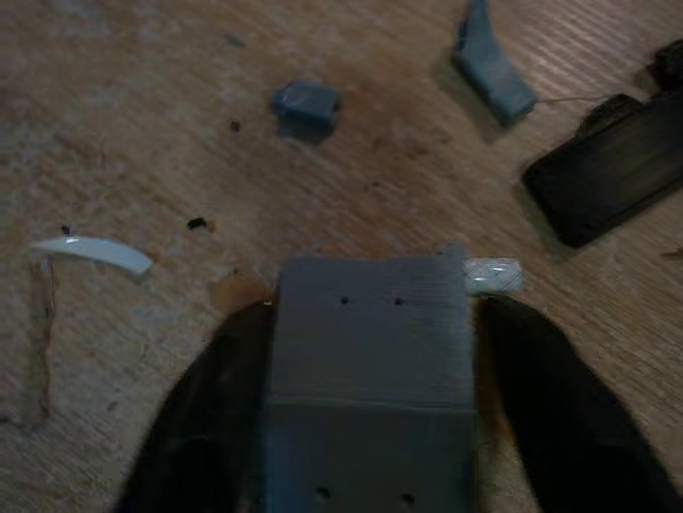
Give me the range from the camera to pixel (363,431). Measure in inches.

3.4 inches.

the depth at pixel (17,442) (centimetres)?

10.7 centimetres.

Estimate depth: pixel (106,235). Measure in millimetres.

115 millimetres.

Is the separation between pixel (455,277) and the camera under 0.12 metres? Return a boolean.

True

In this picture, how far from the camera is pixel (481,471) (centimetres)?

8.9 centimetres.

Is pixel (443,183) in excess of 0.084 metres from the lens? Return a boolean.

True

